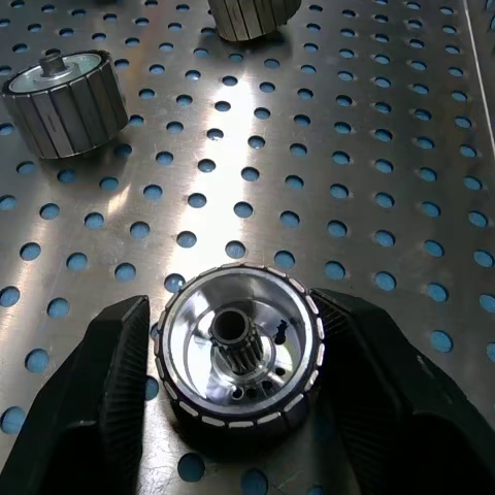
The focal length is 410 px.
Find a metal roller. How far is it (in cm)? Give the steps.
Pixel: (64, 102)
Edge pixels: (17, 124), (117, 83)
Size in pixels = √((117 − 17)² + (124 − 83)²) = 108 px
True size ≈ 3.6 cm
Distance = focal length × true size ÷ size in pixels = 410 × 3.6 ÷ 108 = 13.7 cm
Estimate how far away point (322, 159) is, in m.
0.145
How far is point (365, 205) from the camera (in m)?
0.133
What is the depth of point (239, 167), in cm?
14.4
